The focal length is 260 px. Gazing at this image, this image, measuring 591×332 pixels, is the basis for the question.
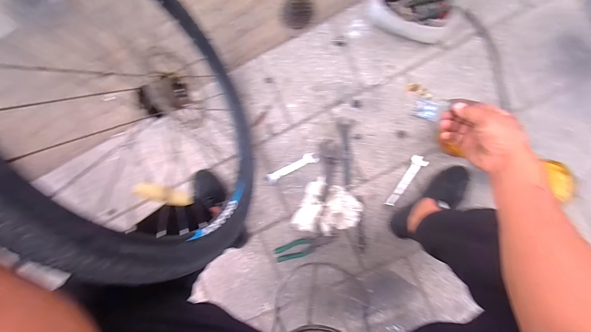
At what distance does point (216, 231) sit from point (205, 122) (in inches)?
14.77

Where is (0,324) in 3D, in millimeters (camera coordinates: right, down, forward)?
(-275, 148, 238)

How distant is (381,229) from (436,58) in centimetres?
53.6

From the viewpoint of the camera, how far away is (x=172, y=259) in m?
0.392

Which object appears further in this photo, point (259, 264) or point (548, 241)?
point (259, 264)

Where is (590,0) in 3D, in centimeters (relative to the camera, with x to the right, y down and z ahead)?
(85.4, -47.9, 73.8)

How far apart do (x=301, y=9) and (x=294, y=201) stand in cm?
57.4

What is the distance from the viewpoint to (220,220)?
0.541m

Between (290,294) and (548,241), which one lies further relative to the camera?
(290,294)

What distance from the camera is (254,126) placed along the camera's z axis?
78.6 cm

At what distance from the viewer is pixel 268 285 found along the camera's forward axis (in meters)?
0.811

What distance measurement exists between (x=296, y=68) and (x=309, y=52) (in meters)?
0.061

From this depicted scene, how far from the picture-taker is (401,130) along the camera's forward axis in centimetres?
76.0

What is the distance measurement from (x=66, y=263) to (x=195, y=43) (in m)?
0.591

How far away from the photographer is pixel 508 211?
0.358 metres

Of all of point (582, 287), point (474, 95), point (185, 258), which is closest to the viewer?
point (582, 287)

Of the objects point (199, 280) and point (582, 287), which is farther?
point (199, 280)

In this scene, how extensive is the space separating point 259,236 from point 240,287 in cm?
17.1

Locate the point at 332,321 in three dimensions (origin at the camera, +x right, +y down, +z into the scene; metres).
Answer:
(0.113, 0.476, 0.780)

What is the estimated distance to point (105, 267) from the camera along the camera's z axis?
0.298 meters

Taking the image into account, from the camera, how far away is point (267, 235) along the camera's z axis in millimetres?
816

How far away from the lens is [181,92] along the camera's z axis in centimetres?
48.9

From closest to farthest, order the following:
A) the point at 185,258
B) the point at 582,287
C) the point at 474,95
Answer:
the point at 582,287, the point at 185,258, the point at 474,95
